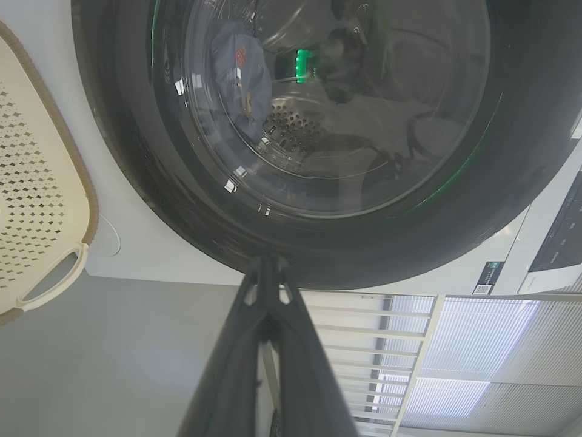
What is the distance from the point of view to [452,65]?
294 mm

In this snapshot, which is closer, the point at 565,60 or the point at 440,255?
the point at 565,60

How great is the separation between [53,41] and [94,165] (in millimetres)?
154

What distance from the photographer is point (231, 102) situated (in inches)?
13.91

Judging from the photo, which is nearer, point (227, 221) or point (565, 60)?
point (565, 60)

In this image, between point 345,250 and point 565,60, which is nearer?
point 565,60

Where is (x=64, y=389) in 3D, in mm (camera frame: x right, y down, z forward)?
(-384, 292, 480)

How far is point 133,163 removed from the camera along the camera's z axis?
1.154 ft

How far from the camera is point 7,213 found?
364mm

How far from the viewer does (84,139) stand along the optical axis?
371mm

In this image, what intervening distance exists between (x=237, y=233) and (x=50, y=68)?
11.65 inches

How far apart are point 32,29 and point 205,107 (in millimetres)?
208

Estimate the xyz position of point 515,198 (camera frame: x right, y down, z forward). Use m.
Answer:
(0.229, -0.021, 0.308)

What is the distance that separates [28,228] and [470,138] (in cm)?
52.9

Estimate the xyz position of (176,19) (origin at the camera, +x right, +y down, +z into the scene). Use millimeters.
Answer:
(-115, -201, 285)

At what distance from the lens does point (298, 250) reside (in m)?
0.375

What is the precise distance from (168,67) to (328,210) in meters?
0.243

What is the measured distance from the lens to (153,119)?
0.323m

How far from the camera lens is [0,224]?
1.166 feet

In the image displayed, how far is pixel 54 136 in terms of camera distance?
0.358 meters

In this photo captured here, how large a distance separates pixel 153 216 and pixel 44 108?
18.8 centimetres
